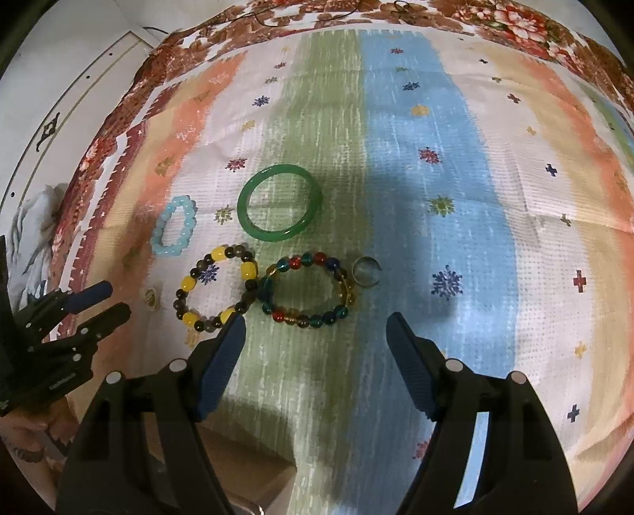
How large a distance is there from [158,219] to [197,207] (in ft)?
0.205

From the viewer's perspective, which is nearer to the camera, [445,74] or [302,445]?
[302,445]

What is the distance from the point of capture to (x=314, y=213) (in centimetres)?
19.2

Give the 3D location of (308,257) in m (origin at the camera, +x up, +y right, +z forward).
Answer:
(-0.001, -0.006, 0.177)

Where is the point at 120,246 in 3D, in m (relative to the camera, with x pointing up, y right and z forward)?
(0.013, -0.262, 0.246)

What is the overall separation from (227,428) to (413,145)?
11.38 inches

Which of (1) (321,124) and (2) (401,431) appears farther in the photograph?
(1) (321,124)

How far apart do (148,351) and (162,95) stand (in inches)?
22.37

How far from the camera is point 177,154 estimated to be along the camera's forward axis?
0.893 feet

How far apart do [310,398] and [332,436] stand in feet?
0.108

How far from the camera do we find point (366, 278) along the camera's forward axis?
16.6 centimetres

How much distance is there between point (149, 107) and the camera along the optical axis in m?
0.396

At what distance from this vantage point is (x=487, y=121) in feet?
0.595

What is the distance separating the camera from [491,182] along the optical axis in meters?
0.163

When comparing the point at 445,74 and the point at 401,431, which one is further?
the point at 445,74

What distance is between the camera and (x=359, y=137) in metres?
0.208

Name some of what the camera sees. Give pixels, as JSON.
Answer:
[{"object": "multicoloured glass-bead bracelet", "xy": [307, 289]}]

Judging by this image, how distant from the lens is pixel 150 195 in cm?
25.9
